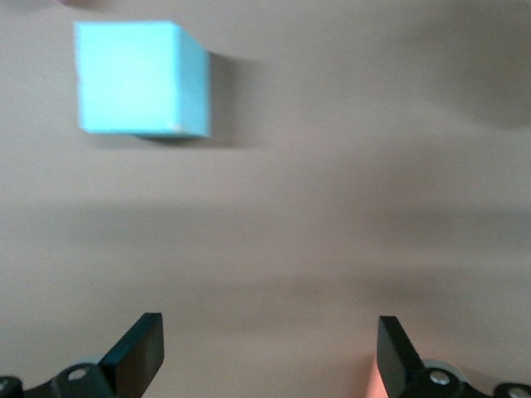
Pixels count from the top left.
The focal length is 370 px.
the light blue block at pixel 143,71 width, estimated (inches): 3
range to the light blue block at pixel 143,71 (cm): 21
